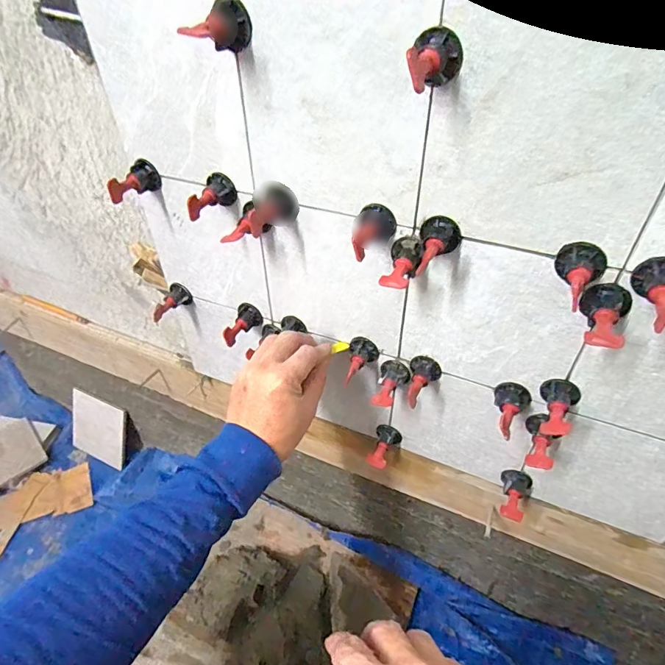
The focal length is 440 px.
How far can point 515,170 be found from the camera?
0.30 metres

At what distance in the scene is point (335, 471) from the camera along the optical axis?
71.7cm

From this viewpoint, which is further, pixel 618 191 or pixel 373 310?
pixel 373 310

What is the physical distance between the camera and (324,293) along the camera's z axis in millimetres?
442

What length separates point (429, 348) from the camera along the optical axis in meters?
0.43

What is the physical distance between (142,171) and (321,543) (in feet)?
2.25

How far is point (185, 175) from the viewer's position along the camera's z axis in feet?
1.37

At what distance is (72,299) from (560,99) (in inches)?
29.11

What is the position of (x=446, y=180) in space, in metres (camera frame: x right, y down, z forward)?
(0.083, -0.111, 0.319)

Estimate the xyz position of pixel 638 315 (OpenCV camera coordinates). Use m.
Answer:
(0.223, -0.012, 0.319)

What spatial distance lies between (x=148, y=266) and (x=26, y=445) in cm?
68.2

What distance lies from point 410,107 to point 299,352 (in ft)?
0.72

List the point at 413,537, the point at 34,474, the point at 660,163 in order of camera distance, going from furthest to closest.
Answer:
the point at 34,474 > the point at 413,537 > the point at 660,163

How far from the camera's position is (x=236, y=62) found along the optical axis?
0.33m

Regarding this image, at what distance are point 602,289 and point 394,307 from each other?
16.8cm

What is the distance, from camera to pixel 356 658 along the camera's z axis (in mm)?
264

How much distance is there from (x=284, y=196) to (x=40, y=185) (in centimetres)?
39.4

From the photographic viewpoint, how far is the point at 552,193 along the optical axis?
29.4 centimetres

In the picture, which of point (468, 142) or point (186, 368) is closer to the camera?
point (468, 142)

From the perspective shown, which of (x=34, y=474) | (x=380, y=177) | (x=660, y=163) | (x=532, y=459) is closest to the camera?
(x=660, y=163)

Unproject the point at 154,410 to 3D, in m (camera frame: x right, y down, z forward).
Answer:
(-0.353, 0.154, 0.871)

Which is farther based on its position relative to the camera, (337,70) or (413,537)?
(413,537)

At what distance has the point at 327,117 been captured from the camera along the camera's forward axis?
1.080 feet
